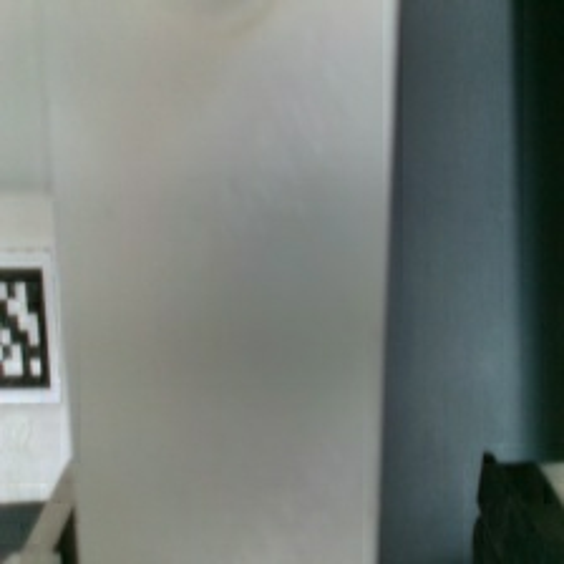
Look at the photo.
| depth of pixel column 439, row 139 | 13.7 cm |
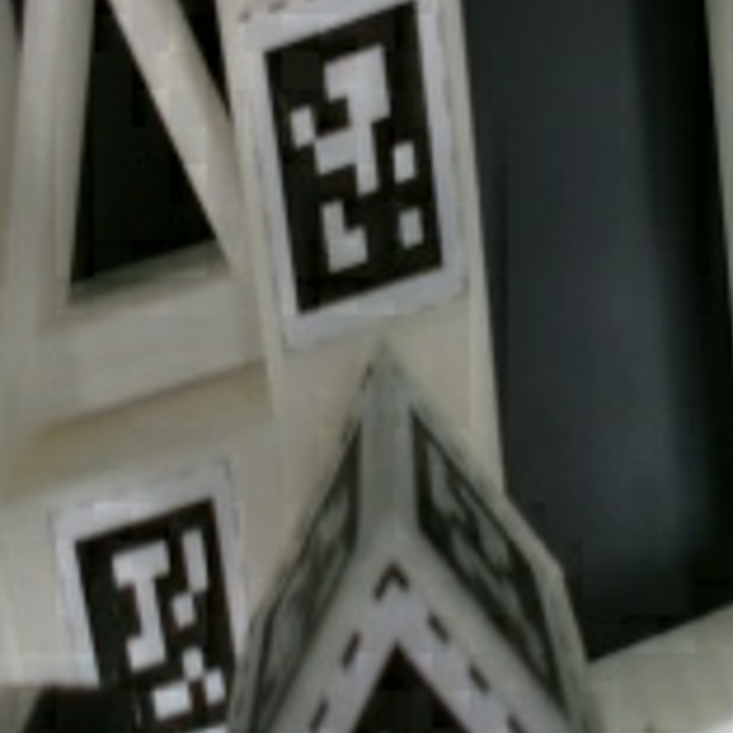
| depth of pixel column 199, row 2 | 18.8 cm |
